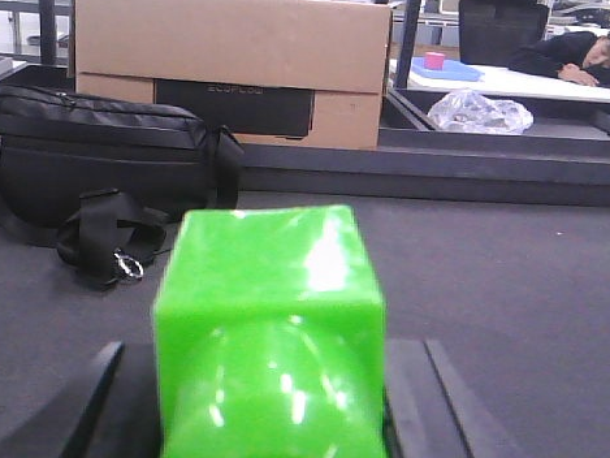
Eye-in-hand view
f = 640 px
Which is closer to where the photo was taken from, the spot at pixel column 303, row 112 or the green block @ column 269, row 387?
the green block @ column 269, row 387
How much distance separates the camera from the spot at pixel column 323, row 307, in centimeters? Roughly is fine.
8cm
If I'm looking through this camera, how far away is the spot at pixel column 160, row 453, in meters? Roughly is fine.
0.09m
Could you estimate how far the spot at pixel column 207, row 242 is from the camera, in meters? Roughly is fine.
0.10m
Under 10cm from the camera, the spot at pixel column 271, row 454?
yes
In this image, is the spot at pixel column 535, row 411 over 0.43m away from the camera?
yes
